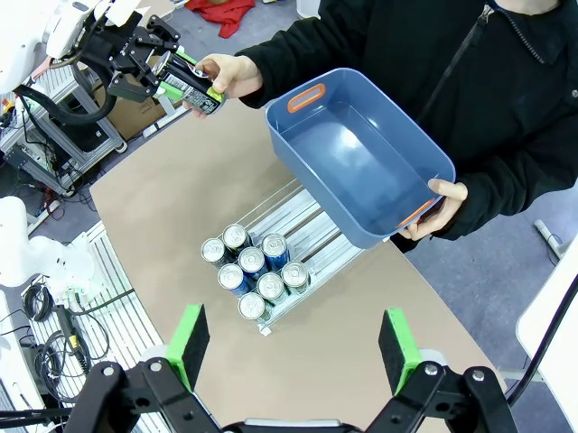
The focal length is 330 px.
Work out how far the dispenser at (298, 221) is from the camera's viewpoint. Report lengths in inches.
31.6 in
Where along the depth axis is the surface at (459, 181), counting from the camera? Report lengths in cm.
48.8 cm
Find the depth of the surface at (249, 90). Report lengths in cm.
55.2 cm
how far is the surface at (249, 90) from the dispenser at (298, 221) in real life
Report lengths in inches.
14.0 in
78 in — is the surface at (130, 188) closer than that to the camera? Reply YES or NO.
YES
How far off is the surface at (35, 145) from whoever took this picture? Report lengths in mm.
1621 mm
